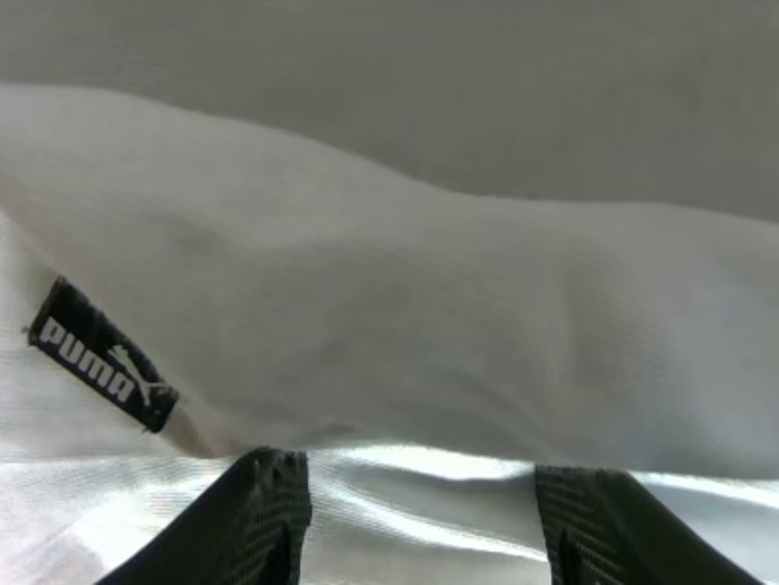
How much does the small black label measure along its longest side? -> Approx. 25 millimeters
Please determine how far apart the fabric at x=611, y=220 and the small black label at x=75, y=336 are. -> Approx. 85 millimeters
